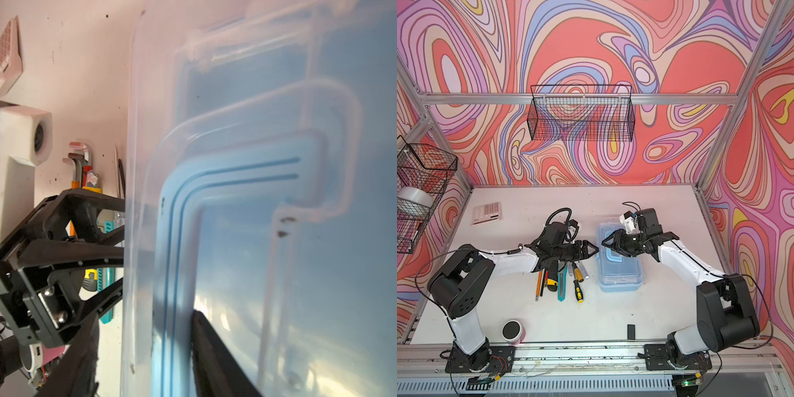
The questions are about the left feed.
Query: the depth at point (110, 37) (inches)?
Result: 10.5
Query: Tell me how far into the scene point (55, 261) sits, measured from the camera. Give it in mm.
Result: 111
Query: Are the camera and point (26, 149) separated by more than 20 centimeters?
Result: No.
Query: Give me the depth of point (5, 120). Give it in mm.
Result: 106
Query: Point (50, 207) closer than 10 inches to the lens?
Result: Yes.
